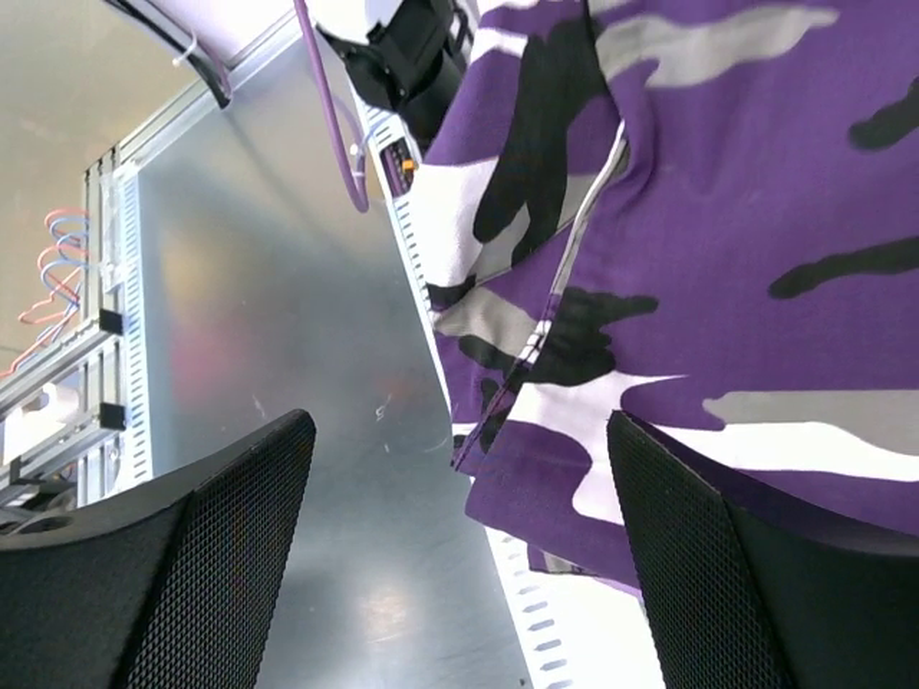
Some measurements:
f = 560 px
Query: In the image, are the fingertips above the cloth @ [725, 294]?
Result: No.
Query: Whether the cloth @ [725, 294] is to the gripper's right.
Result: yes
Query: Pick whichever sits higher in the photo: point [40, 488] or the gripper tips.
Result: In the photo, the gripper tips appear higher than point [40, 488].
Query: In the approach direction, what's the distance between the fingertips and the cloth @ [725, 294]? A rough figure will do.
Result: Looks like 7 centimetres.
